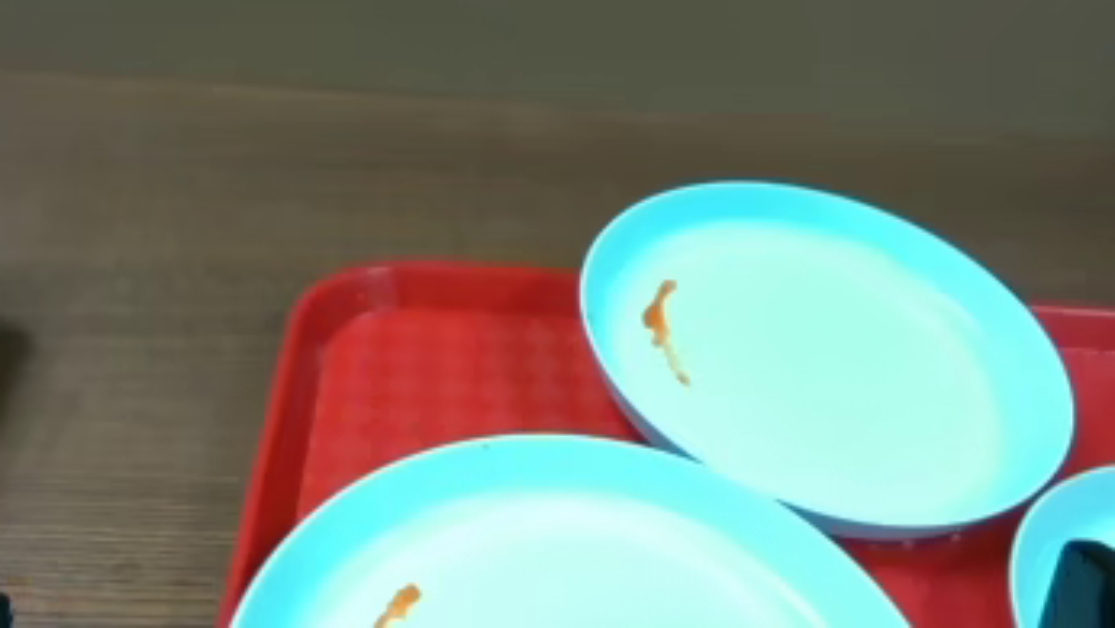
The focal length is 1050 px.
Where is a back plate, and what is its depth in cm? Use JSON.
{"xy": [829, 349], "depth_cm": 42.3}
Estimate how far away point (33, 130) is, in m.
0.529
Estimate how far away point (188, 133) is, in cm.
54.5
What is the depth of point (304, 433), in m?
0.353
